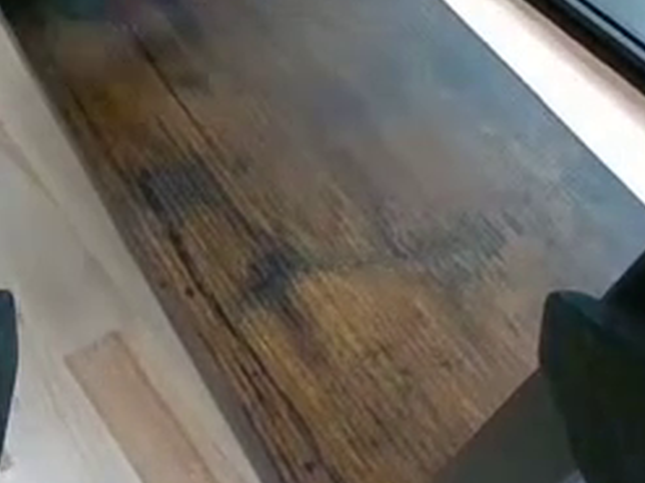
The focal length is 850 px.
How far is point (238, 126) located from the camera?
1.206 ft

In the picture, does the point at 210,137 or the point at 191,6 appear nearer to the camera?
the point at 210,137

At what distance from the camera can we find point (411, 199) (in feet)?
1.20

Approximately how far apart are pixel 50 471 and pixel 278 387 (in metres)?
0.14

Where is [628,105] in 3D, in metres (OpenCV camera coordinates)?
(0.194, -0.089, 0.573)

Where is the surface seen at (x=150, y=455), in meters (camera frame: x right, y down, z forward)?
(-0.082, 0.100, 0.397)

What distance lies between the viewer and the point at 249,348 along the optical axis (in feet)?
1.03

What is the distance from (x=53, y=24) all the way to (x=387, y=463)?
0.804 ft

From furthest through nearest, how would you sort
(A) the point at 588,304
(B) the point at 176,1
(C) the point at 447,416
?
(B) the point at 176,1
(C) the point at 447,416
(A) the point at 588,304

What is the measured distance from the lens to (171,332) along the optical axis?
43.1 centimetres

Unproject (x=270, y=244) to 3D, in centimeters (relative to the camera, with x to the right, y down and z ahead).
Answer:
(-2.2, 0.1, 33.9)

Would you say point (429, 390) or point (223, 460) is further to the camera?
point (223, 460)

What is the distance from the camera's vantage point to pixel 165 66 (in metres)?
0.38

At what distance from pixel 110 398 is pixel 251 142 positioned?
0.15m

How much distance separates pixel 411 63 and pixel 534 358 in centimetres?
15.3

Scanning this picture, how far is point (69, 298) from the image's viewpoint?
1.415ft

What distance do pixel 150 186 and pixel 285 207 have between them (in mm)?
57

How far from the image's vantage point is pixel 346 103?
15.25 inches

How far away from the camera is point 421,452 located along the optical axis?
30.2 centimetres

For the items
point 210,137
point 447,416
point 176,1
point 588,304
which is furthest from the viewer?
point 176,1

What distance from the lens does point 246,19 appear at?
40.3 cm

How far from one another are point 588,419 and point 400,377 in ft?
0.72
